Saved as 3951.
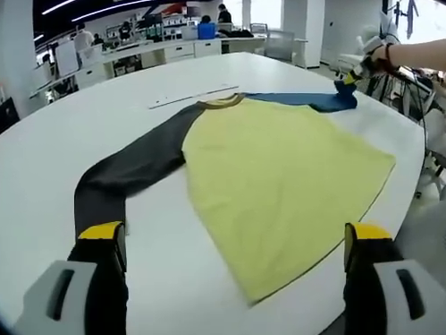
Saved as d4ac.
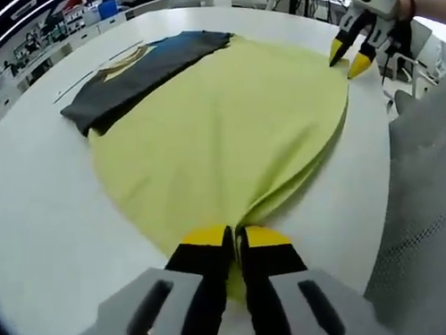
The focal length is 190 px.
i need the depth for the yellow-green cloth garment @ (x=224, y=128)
Close to 17.2 cm.
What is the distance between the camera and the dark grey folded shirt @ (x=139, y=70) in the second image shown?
Around 26.3 cm.
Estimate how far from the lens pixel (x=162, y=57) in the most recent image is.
I'd estimate 28.1 cm.
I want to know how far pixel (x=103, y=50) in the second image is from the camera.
About 41.8 cm from the camera.
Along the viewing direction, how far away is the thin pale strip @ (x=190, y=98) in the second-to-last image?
Around 50.5 cm.
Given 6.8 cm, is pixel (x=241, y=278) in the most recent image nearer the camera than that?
No
